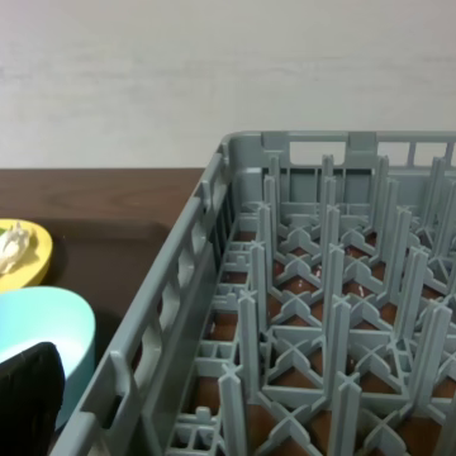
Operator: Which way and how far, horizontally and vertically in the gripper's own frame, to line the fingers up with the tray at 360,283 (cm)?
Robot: right: 9.2 cm, down: 13.2 cm
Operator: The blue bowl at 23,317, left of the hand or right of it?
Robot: left
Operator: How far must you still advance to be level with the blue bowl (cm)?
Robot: 18.0 cm
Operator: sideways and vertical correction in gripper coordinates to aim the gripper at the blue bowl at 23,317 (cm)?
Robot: left: 17.9 cm, down: 12.1 cm
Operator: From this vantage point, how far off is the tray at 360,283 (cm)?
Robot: 37.5 cm
